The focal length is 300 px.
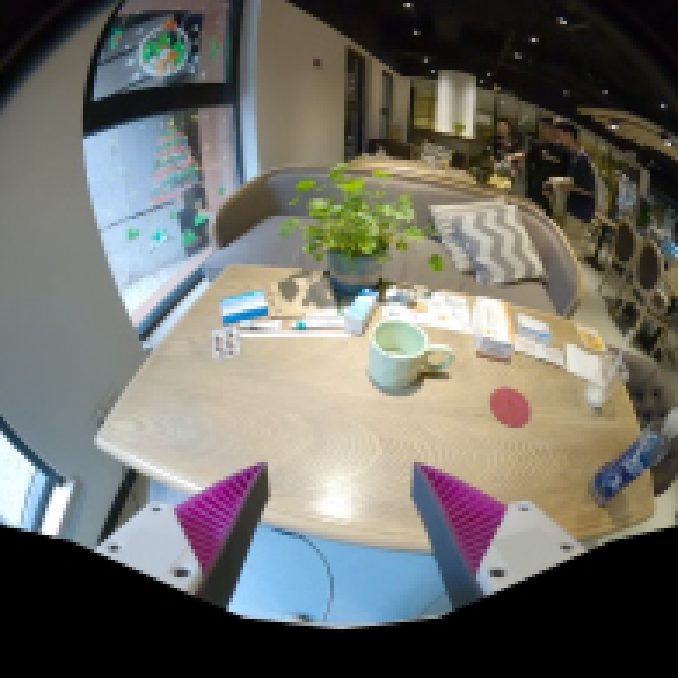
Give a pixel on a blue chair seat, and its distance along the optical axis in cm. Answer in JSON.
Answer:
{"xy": [318, 575], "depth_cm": 78.7}

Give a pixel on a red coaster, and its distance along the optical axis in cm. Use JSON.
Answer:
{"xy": [509, 408], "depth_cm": 49.1}

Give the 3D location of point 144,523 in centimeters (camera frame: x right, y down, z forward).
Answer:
(-6.9, 6.4, 7.4)

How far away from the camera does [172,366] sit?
1.804 feet

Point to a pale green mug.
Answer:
(398, 356)

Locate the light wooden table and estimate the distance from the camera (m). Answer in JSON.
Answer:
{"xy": [300, 436], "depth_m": 0.451}

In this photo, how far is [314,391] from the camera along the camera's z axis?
1.706 ft

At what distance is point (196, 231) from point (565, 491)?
184.6cm

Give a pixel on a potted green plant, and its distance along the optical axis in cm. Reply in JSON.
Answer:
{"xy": [359, 231], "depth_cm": 60.2}

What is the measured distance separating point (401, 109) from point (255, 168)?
16.079 ft

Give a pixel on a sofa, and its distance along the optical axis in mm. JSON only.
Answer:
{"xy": [418, 262], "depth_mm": 1332}

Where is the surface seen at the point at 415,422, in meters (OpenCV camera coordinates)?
(0.125, 0.136, 0.474)

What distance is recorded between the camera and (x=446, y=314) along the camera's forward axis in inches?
27.51

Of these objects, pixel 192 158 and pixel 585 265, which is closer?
pixel 192 158

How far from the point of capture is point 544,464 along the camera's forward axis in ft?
1.307

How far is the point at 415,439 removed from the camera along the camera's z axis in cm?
44.9

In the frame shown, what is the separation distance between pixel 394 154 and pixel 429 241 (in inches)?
107.88

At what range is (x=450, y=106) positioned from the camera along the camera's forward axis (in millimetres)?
3677

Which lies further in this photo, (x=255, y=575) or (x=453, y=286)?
(x=453, y=286)

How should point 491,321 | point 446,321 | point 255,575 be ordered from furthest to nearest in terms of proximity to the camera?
point 255,575 > point 446,321 > point 491,321

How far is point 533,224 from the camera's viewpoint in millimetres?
1264

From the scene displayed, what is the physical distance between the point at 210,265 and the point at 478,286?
1194 millimetres

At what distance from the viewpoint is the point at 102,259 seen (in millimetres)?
738
